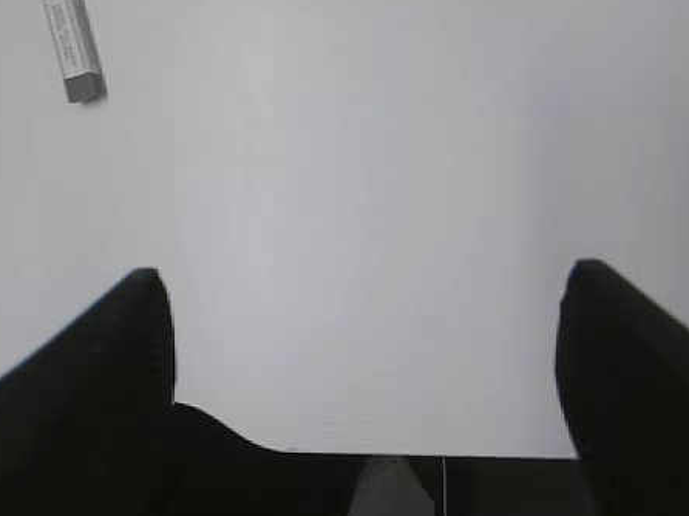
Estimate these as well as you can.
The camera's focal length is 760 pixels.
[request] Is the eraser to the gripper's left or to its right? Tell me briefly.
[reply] Left, as far as I can tell.
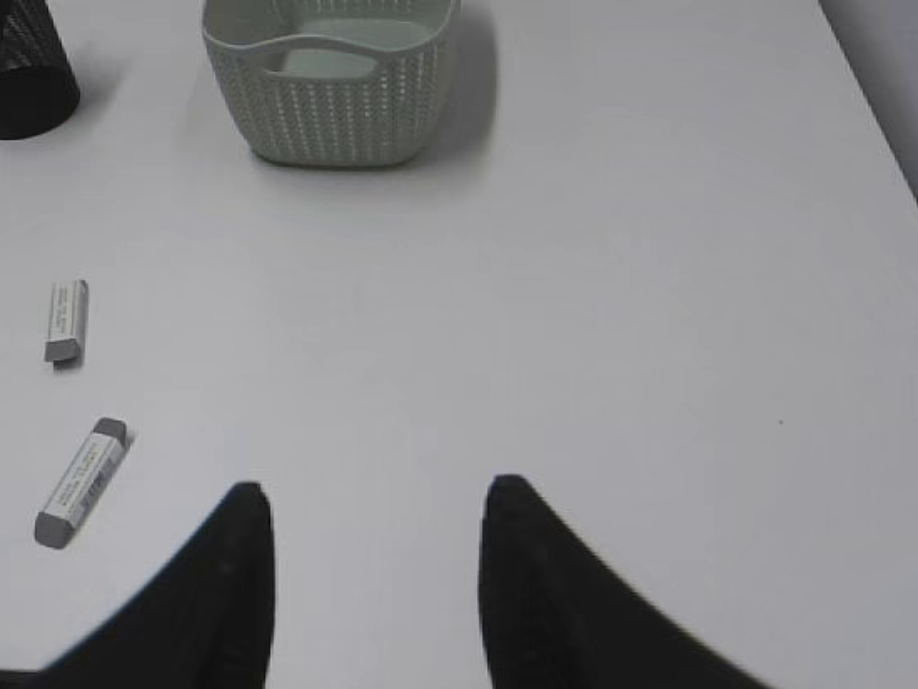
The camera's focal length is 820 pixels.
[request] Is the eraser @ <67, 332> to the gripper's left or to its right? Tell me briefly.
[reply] Left, as far as I can tell.
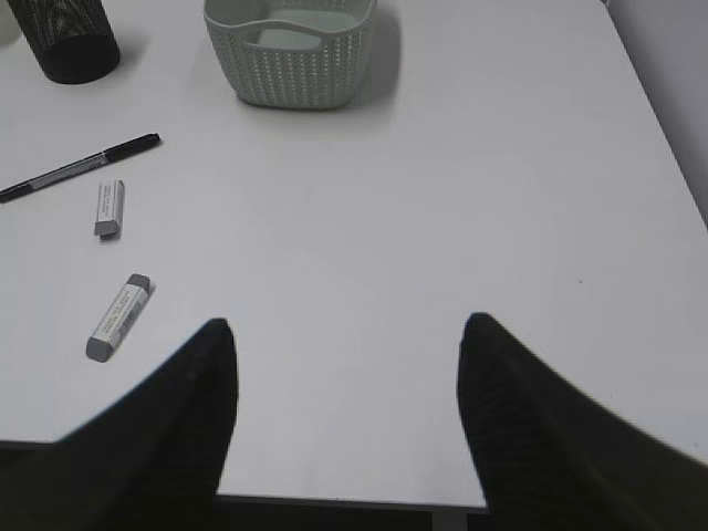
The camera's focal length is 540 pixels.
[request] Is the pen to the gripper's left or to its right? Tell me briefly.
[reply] Left, as far as I can tell.
